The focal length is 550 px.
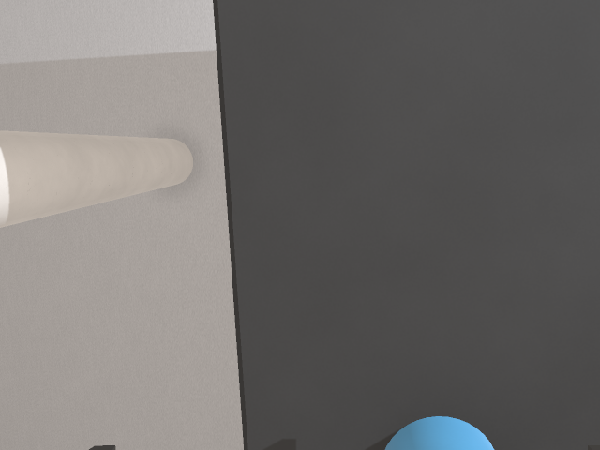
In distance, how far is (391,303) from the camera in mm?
190

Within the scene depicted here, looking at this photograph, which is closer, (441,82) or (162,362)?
(441,82)

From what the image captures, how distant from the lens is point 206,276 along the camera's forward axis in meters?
1.097

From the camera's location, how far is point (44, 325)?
3.713 feet

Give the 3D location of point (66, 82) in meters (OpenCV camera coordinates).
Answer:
(-0.450, -0.275, 1.058)

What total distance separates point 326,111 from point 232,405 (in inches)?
41.17

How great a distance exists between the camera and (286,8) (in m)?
0.178

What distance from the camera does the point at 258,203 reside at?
0.187m

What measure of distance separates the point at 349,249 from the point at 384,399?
55 mm

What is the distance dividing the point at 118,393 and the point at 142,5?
774 mm

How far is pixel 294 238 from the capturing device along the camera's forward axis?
18.8cm

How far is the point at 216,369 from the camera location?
1123 millimetres

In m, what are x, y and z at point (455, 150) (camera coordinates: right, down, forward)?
(0.051, -0.025, 0.181)

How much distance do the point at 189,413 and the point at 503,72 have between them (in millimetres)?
1100

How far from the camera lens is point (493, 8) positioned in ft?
0.571

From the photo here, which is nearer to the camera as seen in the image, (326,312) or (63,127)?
(326,312)

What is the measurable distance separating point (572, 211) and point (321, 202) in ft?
0.272

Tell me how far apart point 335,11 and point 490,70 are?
5.4cm

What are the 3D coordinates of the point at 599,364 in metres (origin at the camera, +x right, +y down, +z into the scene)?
(0.102, 0.048, 0.188)

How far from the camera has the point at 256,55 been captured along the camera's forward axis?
180 mm
